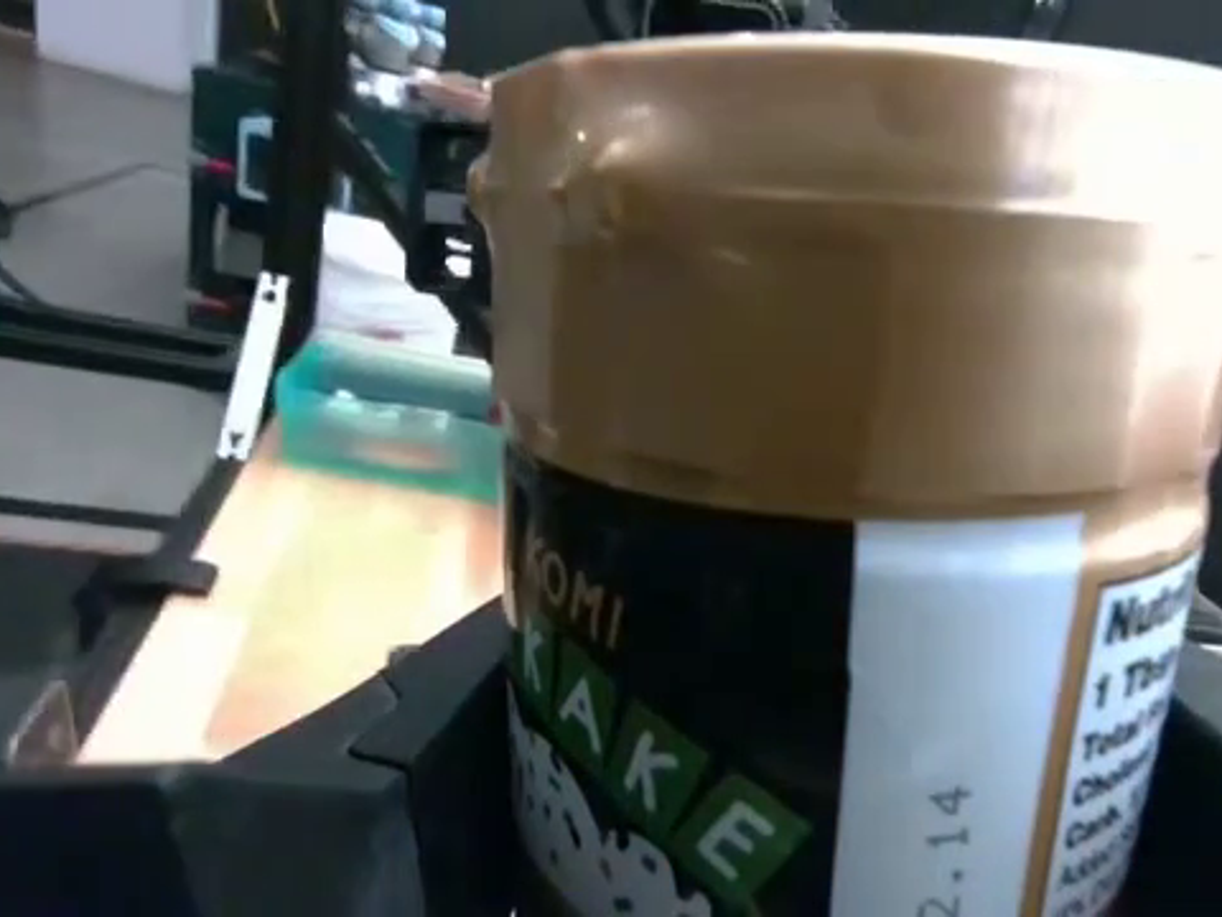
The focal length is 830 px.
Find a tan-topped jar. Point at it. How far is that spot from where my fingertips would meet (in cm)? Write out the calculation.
Where the fingertips would meet: pixel (797, 604), depth: about 10.9 cm
Tan-topped jar: pixel (877, 253), depth: about 5.2 cm
Forward = object depth - fingertip depth = 5.2 - 10.9 = -5.7 cm
Right of the fingertips: about -0.1 cm
Down from the fingertips: about -3.2 cm
Total distance = sqrt(forward^2 + right^2 + down^2) = sqrt((-5.7)^2 + (-0.1)^2 + (-3.2)^2) = 6.5 cm
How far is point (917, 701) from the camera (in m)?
0.056
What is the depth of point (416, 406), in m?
0.714
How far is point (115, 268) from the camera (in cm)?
262.4
